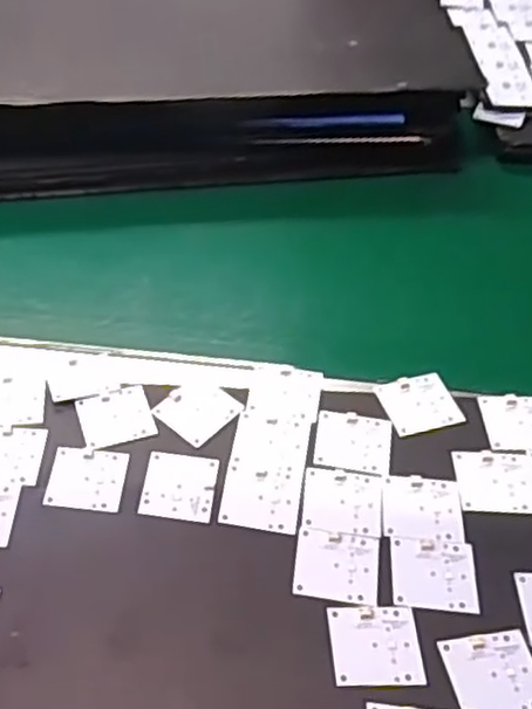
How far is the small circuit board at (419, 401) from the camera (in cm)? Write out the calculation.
Edge pixels: (373, 388), (466, 420)
Physical span ≈ 6.7 cm
Span in the image = √((466 - 373)² + (420 - 388)²) = 98 px
Focal length ≈ 790 px
Distance = focal length × physical span / span in the image = 790 × 6.7 / 98 = 54.0 cm
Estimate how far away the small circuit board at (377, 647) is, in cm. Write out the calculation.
Edge pixels: (330, 645), (420, 645)
Physical span ≈ 5.0 cm
Span in the image = 420 - 330 = 90 px
Distance = focal length × physical span / span in the image = 790 × 5.0 / 90 = 43.9 cm
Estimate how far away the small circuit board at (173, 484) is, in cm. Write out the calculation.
Edge pixels: (143, 482), (214, 493)
Physical span ≈ 4.6 cm
Span in the image = √((214 - 143)² + (493 - 482)²) = 72 px
Distance = focal length × physical span / span in the image = 790 × 4.6 / 72 = 50.5 cm
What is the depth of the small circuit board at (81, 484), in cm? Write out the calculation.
Edge pixels: (49, 474), (124, 485)
Physical span ≈ 4.9 cm
Span in the image = √((124 - 49)² + (485 - 474)²) = 76 px
Distance = focal length × physical span / span in the image = 790 × 4.9 / 76 = 50.9 cm
